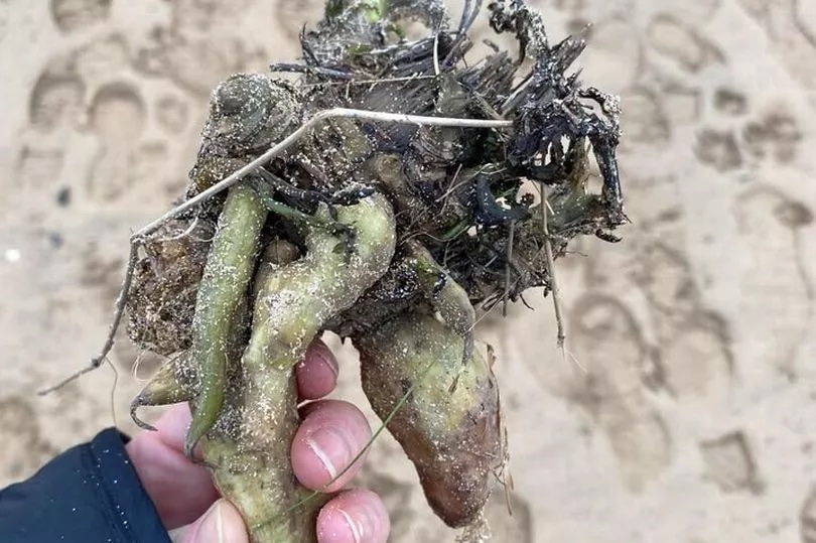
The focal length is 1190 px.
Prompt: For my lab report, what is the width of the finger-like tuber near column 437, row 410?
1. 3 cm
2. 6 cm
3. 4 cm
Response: 1. 3 cm

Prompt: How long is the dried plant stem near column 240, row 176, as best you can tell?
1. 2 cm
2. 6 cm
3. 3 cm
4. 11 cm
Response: 4. 11 cm

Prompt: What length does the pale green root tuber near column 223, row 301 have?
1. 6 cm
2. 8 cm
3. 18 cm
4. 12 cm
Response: 1. 6 cm

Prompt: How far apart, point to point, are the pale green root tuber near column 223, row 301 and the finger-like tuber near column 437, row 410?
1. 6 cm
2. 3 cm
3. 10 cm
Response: 1. 6 cm

